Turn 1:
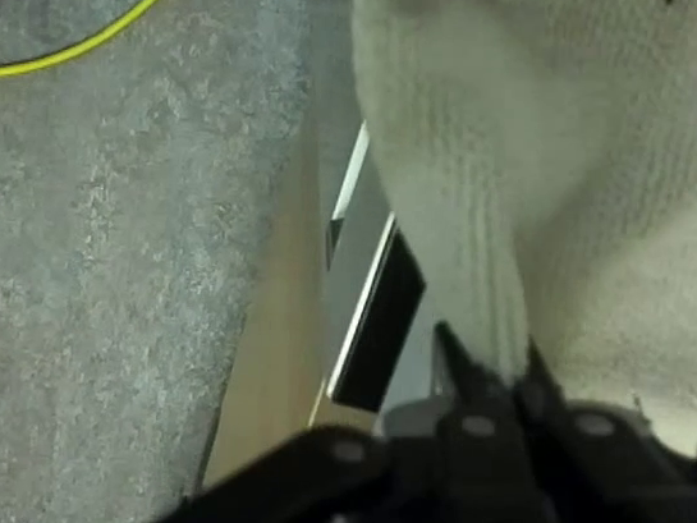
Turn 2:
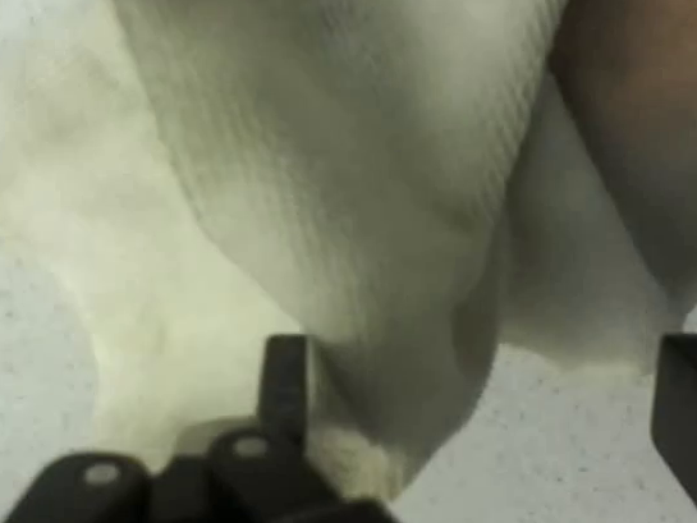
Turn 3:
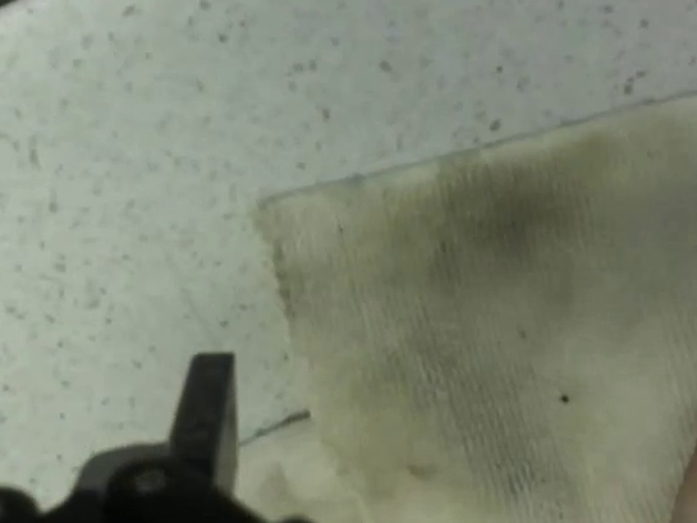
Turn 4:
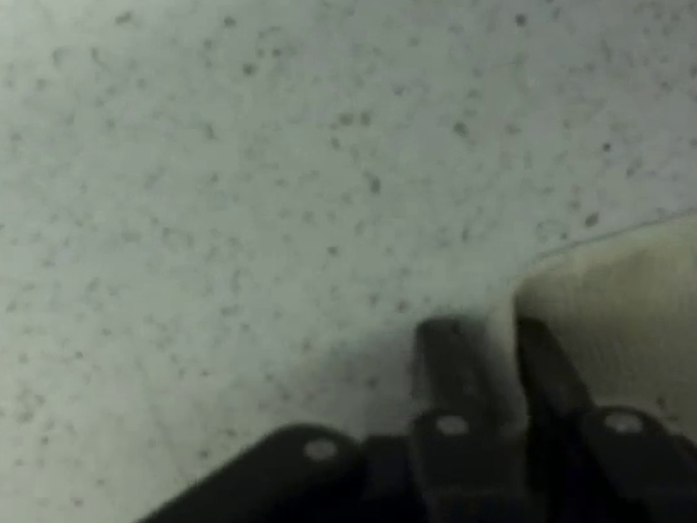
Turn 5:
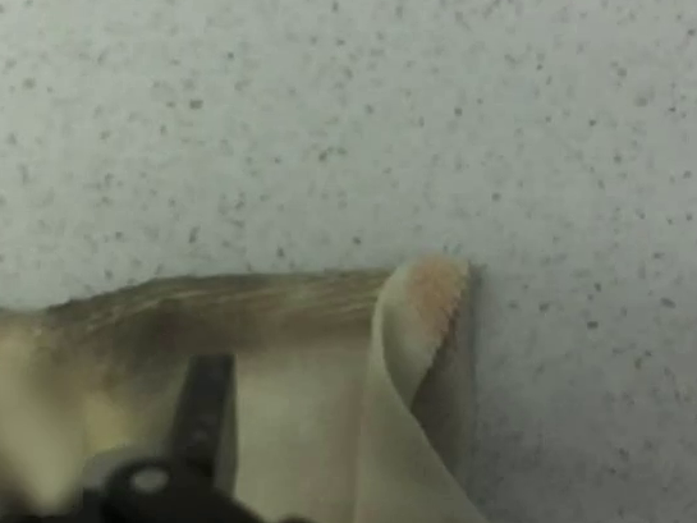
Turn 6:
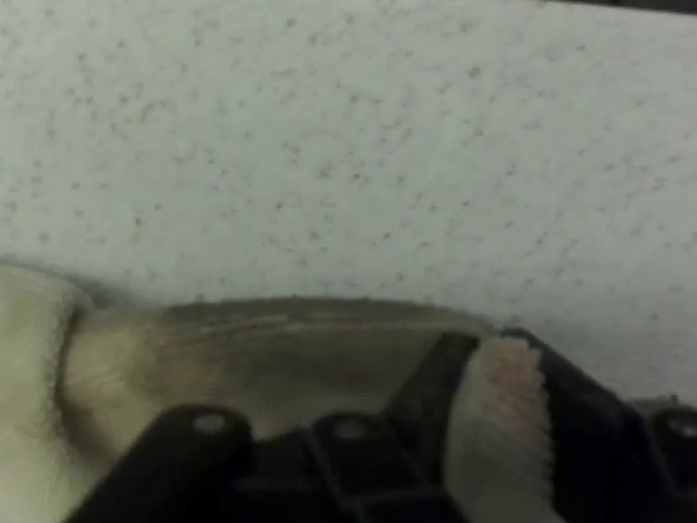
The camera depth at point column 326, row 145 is 0.216 m.
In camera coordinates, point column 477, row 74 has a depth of 0.221 m.
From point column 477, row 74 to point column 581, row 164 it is 0.035 m.
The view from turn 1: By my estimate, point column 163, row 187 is 0.995 m from the camera.
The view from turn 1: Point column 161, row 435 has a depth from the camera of 1.111 m.
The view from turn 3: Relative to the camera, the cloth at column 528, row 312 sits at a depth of 0.234 m.
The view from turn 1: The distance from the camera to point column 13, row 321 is 1.043 m.
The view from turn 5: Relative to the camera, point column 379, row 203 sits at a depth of 0.223 m.
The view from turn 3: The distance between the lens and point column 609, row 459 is 0.240 m.
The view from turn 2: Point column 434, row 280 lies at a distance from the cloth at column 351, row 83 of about 0.038 m.
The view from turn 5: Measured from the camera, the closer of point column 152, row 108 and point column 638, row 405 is point column 152, row 108.
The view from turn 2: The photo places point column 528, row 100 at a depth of 0.170 m.
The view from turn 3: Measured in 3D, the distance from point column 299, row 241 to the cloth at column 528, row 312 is 0.059 m.
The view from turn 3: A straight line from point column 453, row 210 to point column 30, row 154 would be 0.101 m long.
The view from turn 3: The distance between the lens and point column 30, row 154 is 0.215 m.
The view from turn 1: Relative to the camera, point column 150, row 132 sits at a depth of 0.973 m.
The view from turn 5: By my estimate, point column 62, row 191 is 0.213 m from the camera.
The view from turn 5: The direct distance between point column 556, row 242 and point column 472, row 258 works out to 0.021 m.
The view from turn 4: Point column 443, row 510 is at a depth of 0.101 m.
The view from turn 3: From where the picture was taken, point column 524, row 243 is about 0.231 m away.
